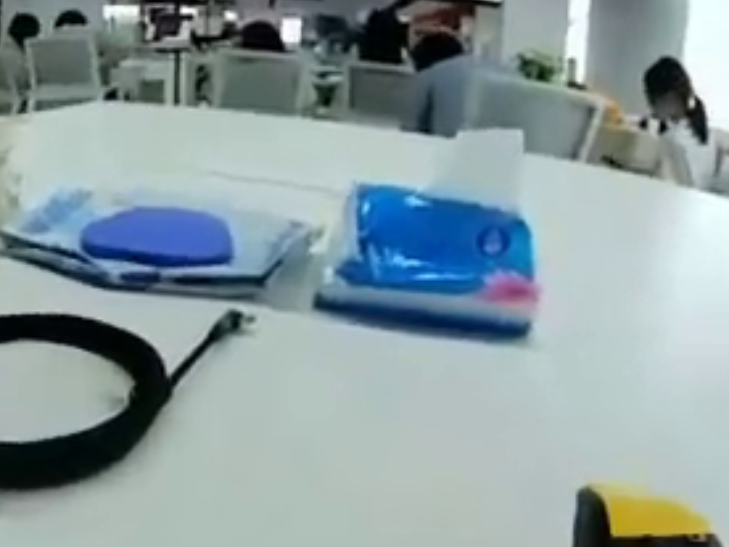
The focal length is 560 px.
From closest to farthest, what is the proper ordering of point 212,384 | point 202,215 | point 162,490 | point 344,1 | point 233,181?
point 162,490 → point 212,384 → point 202,215 → point 233,181 → point 344,1

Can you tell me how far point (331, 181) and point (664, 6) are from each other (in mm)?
5094

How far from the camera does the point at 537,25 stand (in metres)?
5.473

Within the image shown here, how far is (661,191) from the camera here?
991mm

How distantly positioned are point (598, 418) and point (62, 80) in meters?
3.515

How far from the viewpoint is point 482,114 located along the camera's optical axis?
56.34 inches

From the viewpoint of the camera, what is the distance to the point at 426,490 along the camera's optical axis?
20.2cm

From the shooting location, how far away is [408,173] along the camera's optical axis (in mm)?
747

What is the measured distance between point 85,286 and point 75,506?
0.185 m

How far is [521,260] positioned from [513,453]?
136 millimetres

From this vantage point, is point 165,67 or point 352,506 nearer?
point 352,506

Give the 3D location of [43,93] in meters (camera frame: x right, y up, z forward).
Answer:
(-1.943, 1.127, 2.920)

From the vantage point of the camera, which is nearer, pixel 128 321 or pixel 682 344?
pixel 128 321

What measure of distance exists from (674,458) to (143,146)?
29.27 inches

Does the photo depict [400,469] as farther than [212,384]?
No

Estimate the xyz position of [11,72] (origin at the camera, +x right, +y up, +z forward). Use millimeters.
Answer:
(-2205, 1307, 2897)

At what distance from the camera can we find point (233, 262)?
35.4cm

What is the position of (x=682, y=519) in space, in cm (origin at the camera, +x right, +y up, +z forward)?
(6.2, -4.5, 8.6)

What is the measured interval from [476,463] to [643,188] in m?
0.913

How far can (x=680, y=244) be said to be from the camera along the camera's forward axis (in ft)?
2.025

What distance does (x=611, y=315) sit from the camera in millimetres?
385

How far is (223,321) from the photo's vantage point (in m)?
0.286

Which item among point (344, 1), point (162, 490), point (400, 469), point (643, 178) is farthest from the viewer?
point (344, 1)
